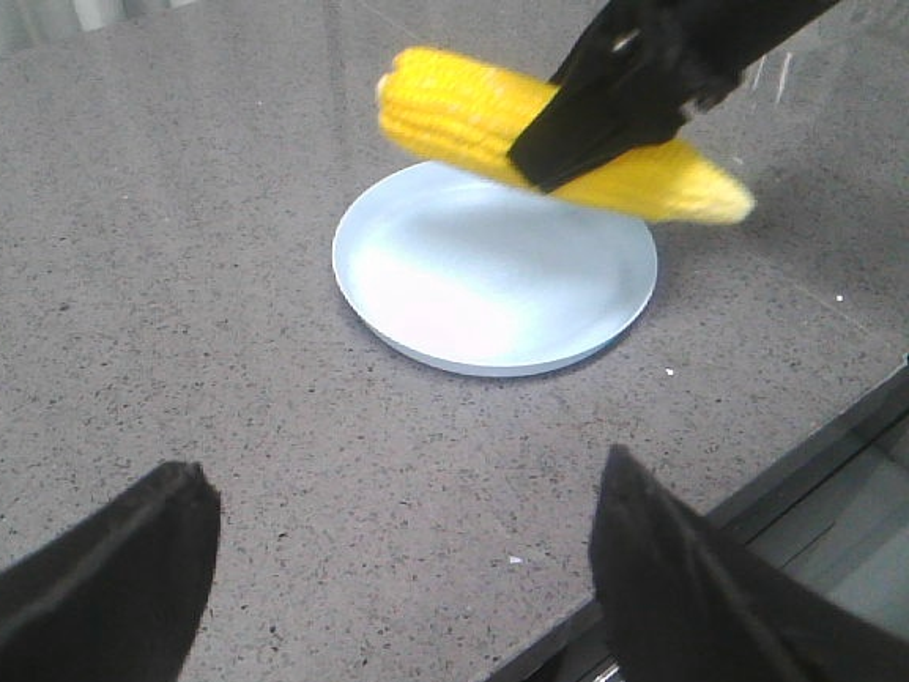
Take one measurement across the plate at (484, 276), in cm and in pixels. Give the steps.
Physical size ≈ 17.2 cm
Edge pixels: (334, 236), (633, 320)
Size in pixels = sqrt((633 - 334)^2 + (320 - 236)^2) = 311 px
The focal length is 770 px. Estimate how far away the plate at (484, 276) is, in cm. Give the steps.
Distance from the camera = focal length * physical size / size in pixels = 770 * 17.2 / 311 = 42.6 cm
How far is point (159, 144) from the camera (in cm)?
55.5
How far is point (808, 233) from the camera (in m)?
0.46
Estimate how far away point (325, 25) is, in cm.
67.4
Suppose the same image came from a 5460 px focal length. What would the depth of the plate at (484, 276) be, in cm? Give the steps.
Distance from the camera = focal length * physical size / size in pixels = 5460 * 17.2 / 311 = 302.0 cm
